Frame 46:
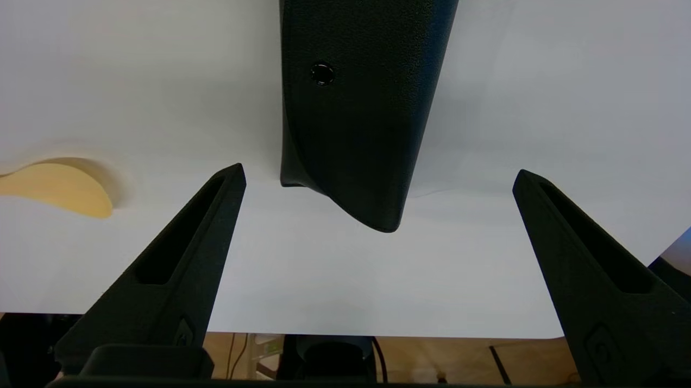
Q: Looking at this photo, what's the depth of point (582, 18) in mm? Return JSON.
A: {"result_mm": 159}
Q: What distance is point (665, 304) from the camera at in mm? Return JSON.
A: {"result_mm": 76}
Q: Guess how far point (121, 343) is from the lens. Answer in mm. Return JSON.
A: {"result_mm": 66}
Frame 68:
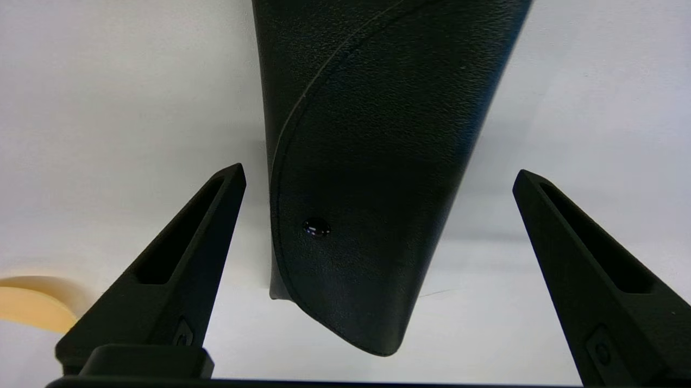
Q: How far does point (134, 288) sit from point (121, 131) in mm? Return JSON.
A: {"result_mm": 73}
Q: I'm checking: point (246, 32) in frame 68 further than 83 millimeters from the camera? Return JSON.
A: {"result": true}
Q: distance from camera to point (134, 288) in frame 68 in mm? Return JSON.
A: {"result_mm": 77}
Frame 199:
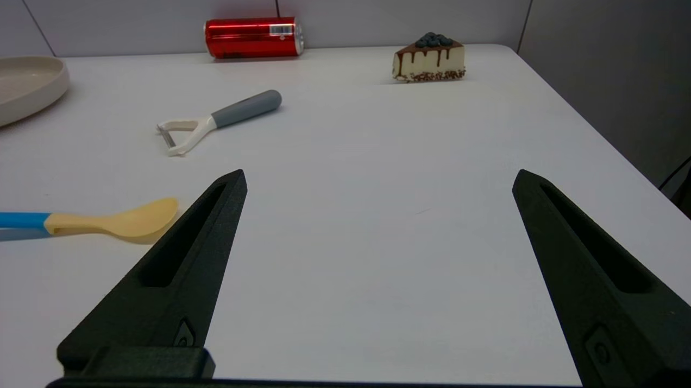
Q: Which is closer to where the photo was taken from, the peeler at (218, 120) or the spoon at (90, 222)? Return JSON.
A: {"result": "spoon"}
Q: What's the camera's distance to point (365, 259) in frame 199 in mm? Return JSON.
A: {"result_mm": 237}
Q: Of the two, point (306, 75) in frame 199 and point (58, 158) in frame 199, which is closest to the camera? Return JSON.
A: {"result": "point (58, 158) in frame 199"}
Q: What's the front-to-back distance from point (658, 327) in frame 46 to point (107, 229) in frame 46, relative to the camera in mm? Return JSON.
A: {"result_mm": 151}
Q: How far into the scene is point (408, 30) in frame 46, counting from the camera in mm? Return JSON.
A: {"result_mm": 125}
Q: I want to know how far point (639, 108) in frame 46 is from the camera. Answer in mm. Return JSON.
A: {"result_mm": 186}
